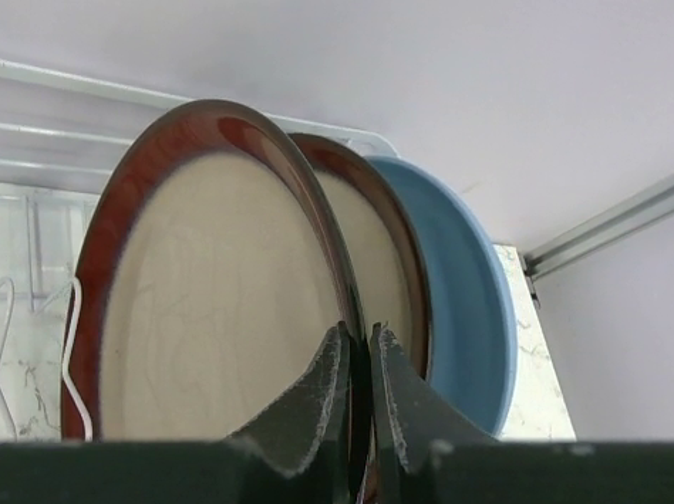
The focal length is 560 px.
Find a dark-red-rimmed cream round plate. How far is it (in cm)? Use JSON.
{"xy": [215, 269], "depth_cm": 21.8}
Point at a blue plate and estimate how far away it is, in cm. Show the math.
Location: (474, 324)
Edges: (423, 170), (496, 431)
Apparent size = sqrt((496 - 423)**2 + (431 - 170)**2) = 271 px
True size ~ 12.9 cm
Depth = focal length * true size / apparent size = 560 * 12.9 / 271 = 26.7 cm
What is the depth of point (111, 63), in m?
0.276
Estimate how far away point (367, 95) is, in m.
0.344
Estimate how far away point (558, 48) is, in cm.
33.9
